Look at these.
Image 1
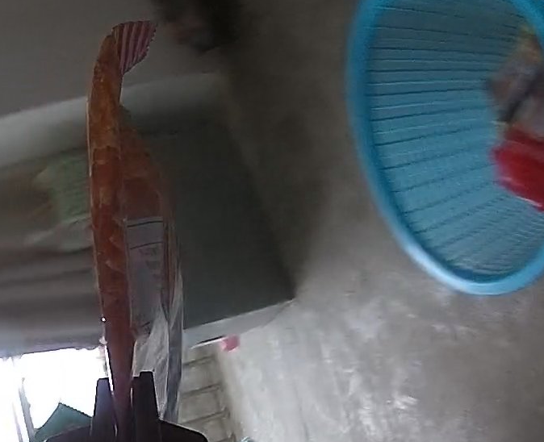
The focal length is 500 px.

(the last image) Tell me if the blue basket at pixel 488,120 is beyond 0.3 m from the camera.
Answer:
Yes
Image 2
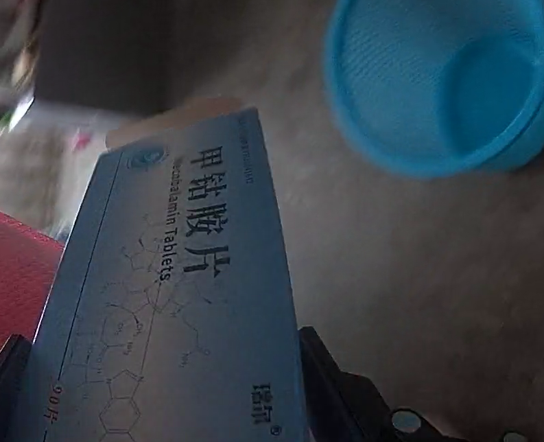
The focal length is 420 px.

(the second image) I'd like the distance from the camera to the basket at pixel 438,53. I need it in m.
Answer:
0.52 m
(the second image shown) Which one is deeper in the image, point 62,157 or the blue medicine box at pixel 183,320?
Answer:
Point 62,157
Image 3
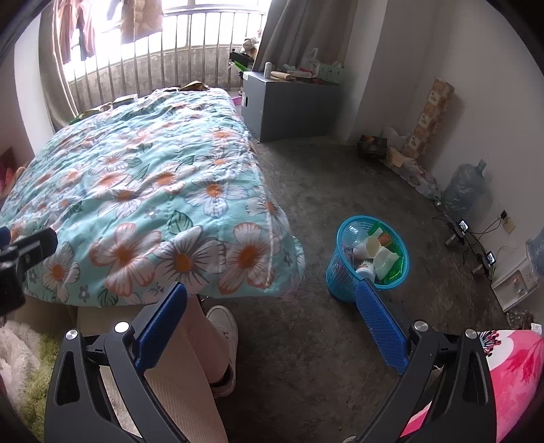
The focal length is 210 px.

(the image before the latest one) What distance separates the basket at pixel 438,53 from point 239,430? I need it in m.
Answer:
0.57 m
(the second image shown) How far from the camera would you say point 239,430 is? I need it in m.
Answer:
0.08 m
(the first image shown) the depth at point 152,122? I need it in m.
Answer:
1.48 m
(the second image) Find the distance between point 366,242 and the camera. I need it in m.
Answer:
0.68 m
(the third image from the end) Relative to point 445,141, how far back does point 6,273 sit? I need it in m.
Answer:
0.97 m
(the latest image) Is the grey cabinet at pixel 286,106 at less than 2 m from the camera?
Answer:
Yes
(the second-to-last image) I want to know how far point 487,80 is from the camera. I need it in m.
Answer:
0.50 m
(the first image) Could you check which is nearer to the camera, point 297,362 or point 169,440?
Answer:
Point 169,440
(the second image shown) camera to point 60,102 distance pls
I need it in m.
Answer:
1.04 m
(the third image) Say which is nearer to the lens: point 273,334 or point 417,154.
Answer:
Point 273,334
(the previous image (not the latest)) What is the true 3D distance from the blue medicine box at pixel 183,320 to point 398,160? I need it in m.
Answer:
0.37 m
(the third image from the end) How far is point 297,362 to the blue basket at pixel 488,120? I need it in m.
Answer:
1.03 m
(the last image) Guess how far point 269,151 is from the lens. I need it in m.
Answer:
1.22 m
